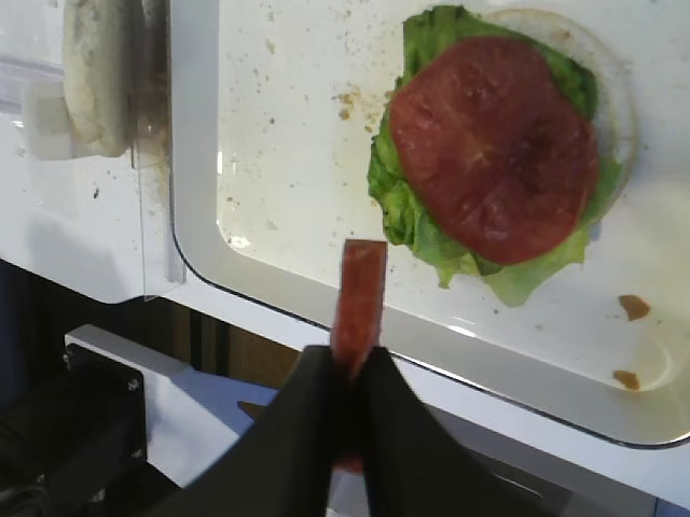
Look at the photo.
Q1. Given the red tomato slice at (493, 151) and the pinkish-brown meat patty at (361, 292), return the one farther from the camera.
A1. the red tomato slice

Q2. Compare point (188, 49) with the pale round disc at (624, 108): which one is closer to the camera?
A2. the pale round disc at (624, 108)

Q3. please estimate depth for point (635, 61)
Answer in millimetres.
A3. 186 millimetres

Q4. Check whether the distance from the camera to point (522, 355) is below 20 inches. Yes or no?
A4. yes

